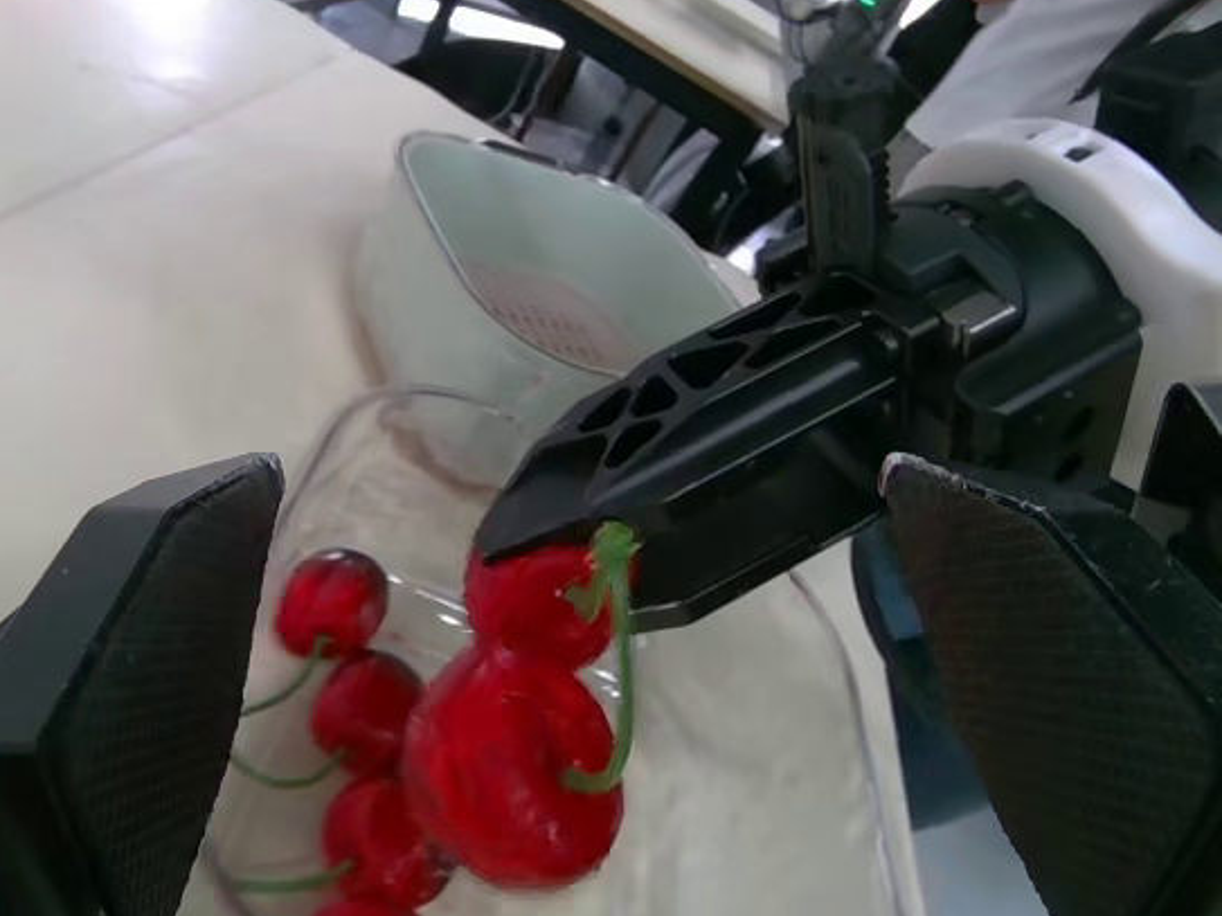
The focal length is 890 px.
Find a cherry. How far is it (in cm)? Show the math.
Position in the image: (370, 831)
Edge pixels: (341, 793), (416, 905)
Span in the image = sqrt((416 - 341)^2 + (905 - 793)^2) = 135 px
Real span: about 3.0 cm
Distance from the camera = focal length * real span / span in the image = 890 * 3.0 / 135 = 19.8 cm
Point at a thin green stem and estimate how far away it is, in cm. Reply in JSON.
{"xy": [615, 545], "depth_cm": 12.0}
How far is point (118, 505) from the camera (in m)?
0.08
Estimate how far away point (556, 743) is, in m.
0.12
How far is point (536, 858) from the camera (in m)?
0.12
